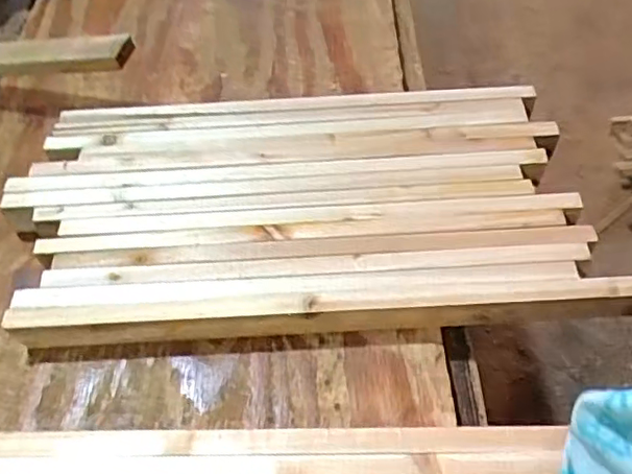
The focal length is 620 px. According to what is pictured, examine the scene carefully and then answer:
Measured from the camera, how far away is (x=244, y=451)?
449mm

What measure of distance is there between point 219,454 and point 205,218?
222mm

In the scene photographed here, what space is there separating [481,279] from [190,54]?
1.624 ft

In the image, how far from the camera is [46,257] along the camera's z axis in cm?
57.1

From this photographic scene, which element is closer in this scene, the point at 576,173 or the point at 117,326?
the point at 117,326

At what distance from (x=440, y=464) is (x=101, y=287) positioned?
0.316 m

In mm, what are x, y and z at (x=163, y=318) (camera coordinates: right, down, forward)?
(-129, 69, 521)

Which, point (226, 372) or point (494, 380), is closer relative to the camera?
point (226, 372)

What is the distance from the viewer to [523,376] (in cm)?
122.6

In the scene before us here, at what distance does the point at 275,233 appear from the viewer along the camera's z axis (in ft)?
1.856

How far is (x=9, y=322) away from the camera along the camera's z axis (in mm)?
523

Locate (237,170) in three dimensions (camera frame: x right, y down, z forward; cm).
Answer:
(-7.9, -6.6, 61.4)

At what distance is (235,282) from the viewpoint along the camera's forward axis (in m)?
0.536

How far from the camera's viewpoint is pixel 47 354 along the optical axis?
544 mm

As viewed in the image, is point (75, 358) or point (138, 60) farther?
point (138, 60)

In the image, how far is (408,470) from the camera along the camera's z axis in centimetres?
43.6

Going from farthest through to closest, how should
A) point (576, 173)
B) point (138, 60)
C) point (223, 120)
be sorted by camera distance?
1. point (576, 173)
2. point (138, 60)
3. point (223, 120)

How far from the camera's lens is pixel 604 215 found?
54.44 inches

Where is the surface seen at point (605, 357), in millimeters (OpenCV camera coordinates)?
(570, 237, 1212)

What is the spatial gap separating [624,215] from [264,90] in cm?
98.0

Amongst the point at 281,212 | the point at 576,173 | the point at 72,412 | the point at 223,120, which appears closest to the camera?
the point at 72,412

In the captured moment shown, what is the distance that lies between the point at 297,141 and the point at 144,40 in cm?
33.0

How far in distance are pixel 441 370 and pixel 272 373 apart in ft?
0.470
